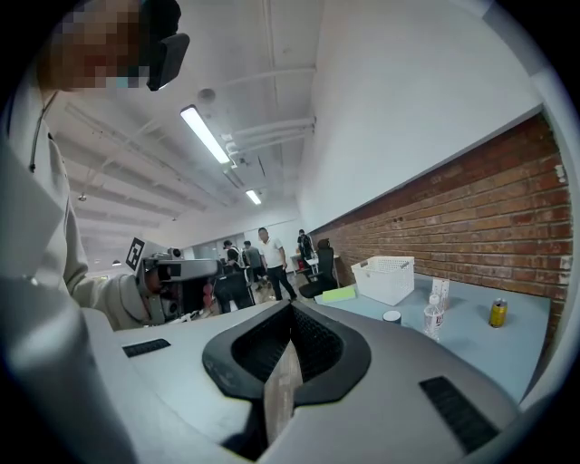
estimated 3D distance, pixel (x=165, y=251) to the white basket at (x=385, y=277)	2.9ft
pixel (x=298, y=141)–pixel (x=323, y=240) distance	6.5ft
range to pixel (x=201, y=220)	16.2ft
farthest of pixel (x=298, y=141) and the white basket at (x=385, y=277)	pixel (x=298, y=141)
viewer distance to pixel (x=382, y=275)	2.1ft
